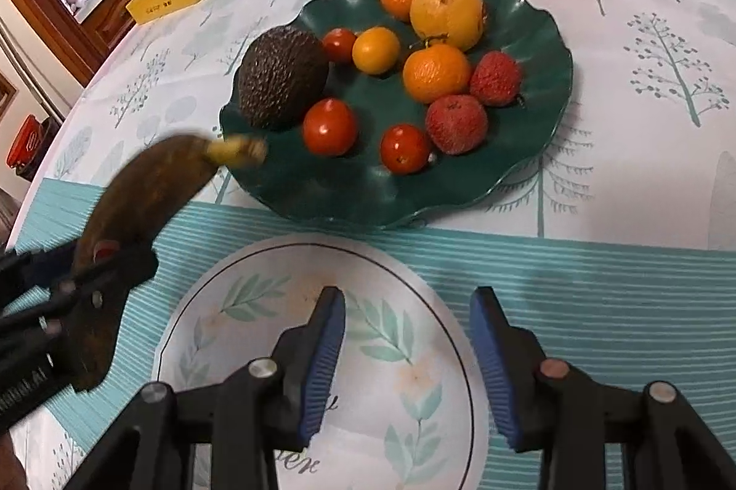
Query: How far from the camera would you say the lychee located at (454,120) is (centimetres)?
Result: 19.4 cm
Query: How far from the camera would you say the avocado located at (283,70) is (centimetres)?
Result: 21.8 cm
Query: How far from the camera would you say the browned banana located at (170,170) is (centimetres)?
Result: 13.1 cm
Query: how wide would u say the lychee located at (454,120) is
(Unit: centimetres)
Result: 3.3 cm
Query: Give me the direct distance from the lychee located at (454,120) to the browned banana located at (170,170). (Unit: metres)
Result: 0.139 m
